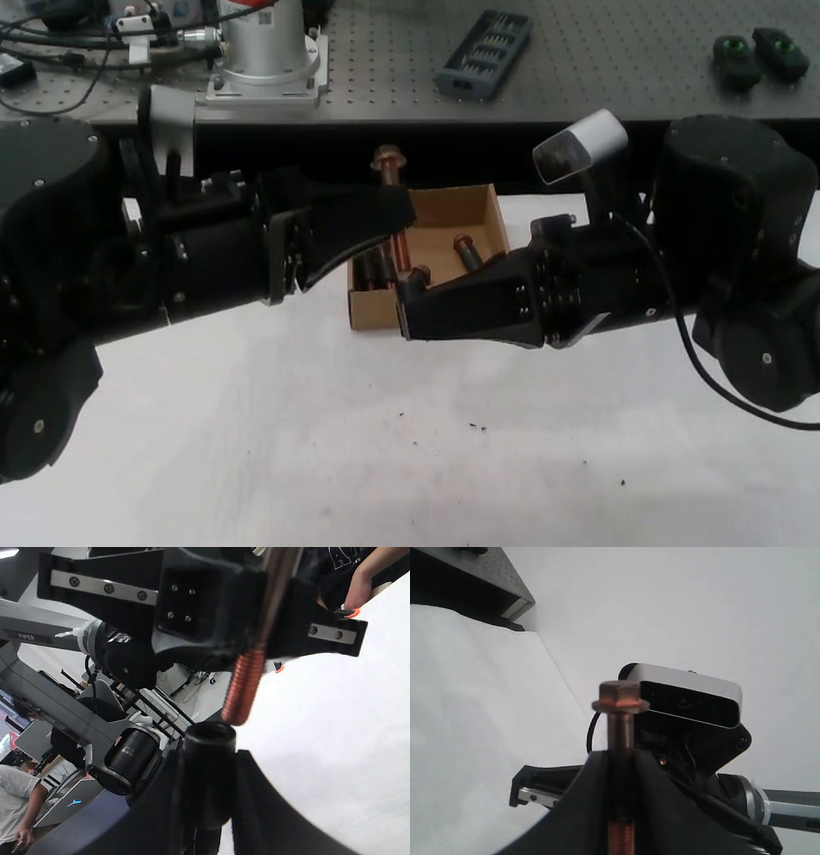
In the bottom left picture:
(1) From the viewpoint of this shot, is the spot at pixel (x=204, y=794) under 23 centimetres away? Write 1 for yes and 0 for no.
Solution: 1
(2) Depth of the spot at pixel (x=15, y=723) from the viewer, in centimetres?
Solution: Roughly 296.9 centimetres from the viewpoint.
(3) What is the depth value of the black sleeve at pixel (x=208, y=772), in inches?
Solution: The camera is 4.1 inches from the black sleeve at pixel (x=208, y=772).
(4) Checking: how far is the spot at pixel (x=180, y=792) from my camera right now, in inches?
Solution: The spot at pixel (x=180, y=792) sits about 4.0 inches away.
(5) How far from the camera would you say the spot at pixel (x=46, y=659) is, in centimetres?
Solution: I'd estimate 397.6 centimetres.
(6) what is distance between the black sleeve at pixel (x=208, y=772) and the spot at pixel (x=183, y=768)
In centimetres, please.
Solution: About 1.0 centimetres, straight-line.
